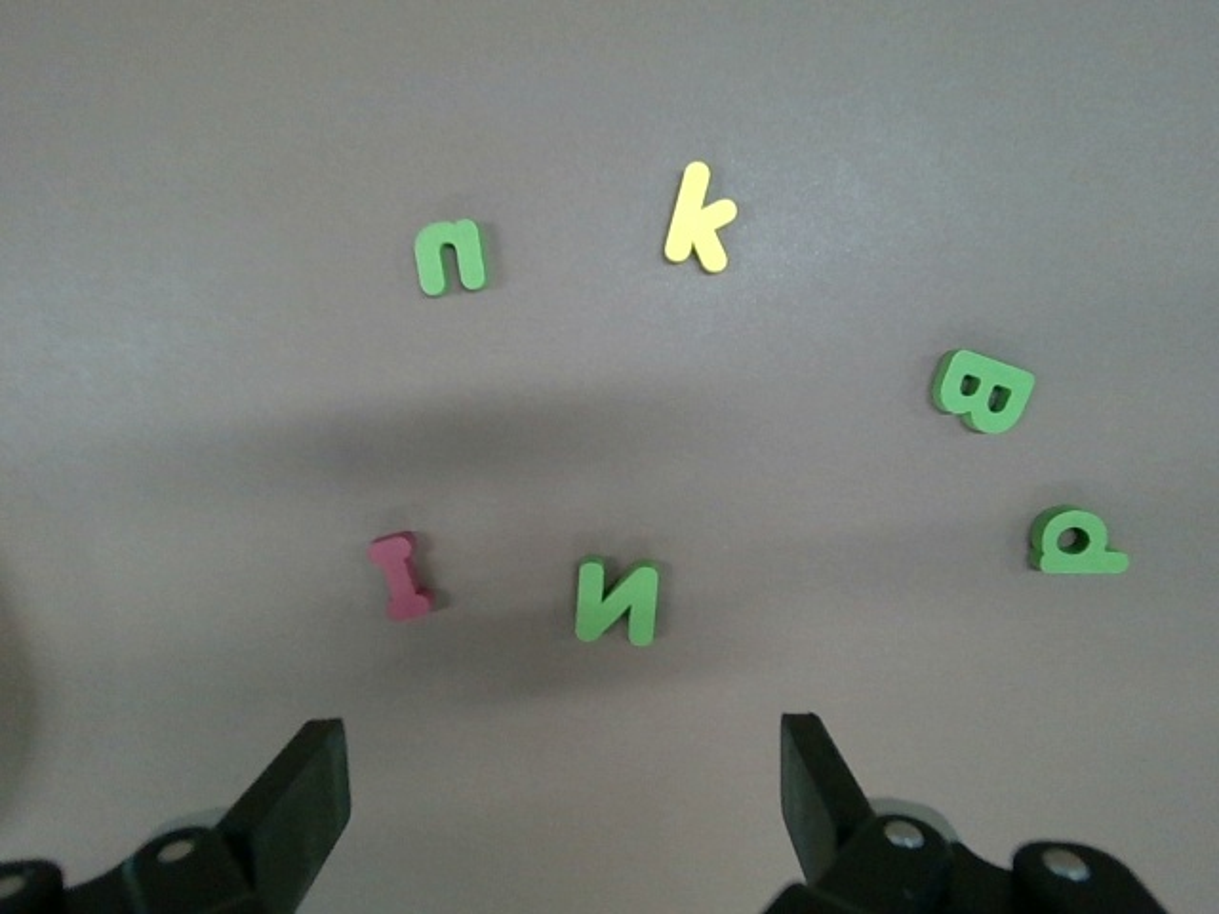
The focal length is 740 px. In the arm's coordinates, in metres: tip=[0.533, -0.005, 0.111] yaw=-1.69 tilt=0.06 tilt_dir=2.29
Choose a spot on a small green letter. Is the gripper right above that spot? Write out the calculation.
Small green letter: pixel (979, 389)
Going straight down, the gripper lands at: (593, 570)
Gap right in the picture ~ 0.138 m
Gap up in the picture ~ 0.066 m
Picture right, in the arm's axes = (cos(yaw), sin(yaw)) = (cos(-1.69), sin(-1.69)) = (-0.119, -0.993)
Picture up, in the arm's axes = (-sin(yaw), cos(yaw)) = (0.993, -0.119)
Move = gap right * picture right + gap up * picture up = 0.138 * (-0.119, -0.993) + 0.066 * (0.993, -0.119) = (0.049, -0.145) m
New position = tip + move = (0.533, -0.005) + (0.049, -0.145) = (0.582, -0.150) m
Length of the move = sqrt(0.049**2 + (-0.145)**2) = 0.153 m
Lined up (within 0.02 m)? 0.153 >= 0.02, so no
